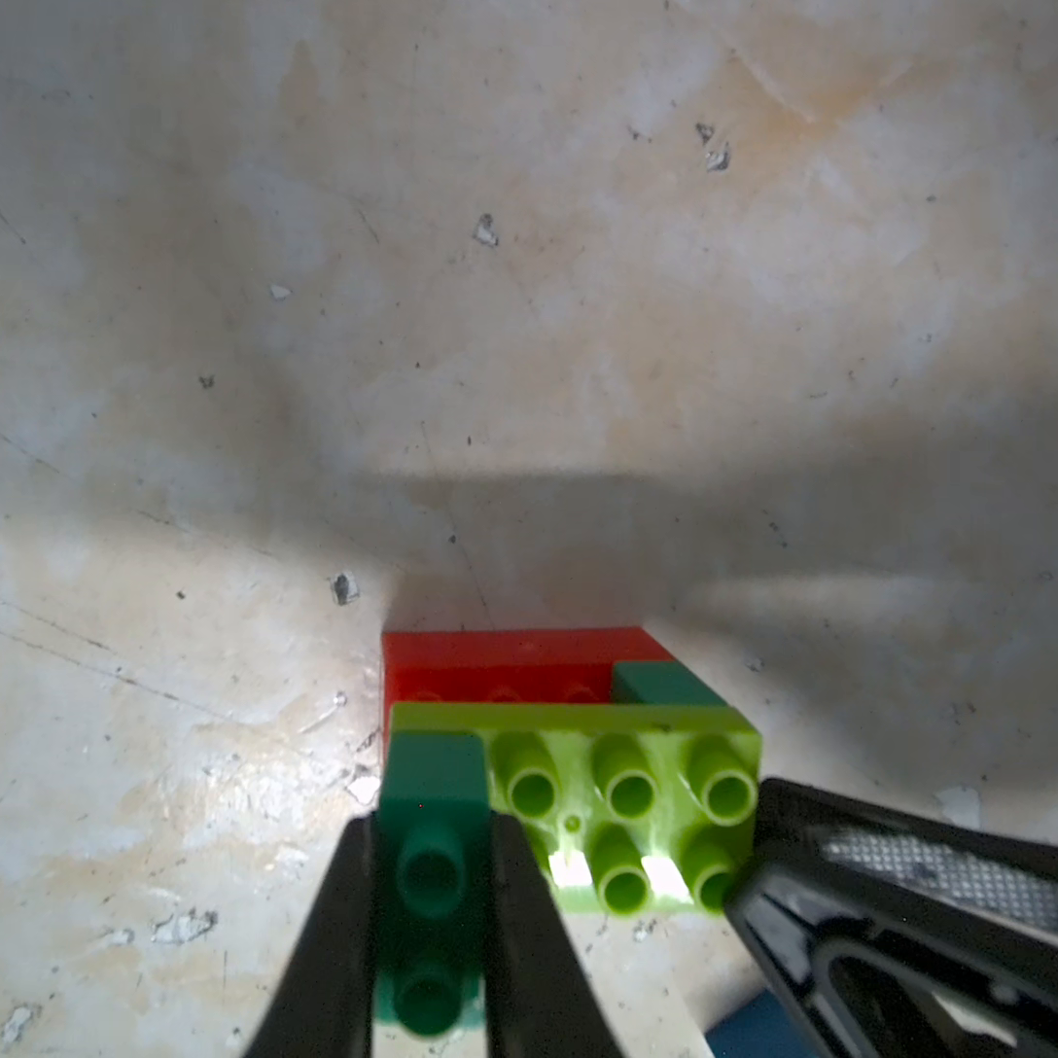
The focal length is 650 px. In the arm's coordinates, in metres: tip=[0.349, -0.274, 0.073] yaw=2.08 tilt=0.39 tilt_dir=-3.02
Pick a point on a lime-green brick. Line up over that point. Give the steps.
Lime-green brick: pixel (631, 784)
Spot straight below the gripper: (404, 680)
Gap right in the image: about 0.031 m
Gap up in the image: about 0.003 m
Image right, in the arm's axes = (cos(yaw), sin(yaw)) = (cos(2.08), sin(2.08)) = (-0.487, 0.873)
Image up, in the arm's axes = (-sin(yaw), cos(yaw)) = (-0.873, -0.487)
Move = gap right * image right + gap up * image up = 0.031 * (-0.487, 0.873) + 0.003 * (-0.873, -0.487) = (-0.018, 0.026) m
Goal = tip + move = (0.349, -0.274) + (-0.018, 0.026) = (0.331, -0.248) m
Distance to move = sqrt((-0.018)^2 + 0.026^2) = 0.032 m
Lined up before moving (within 0.02 m)? 0.032 >= 0.02, so no
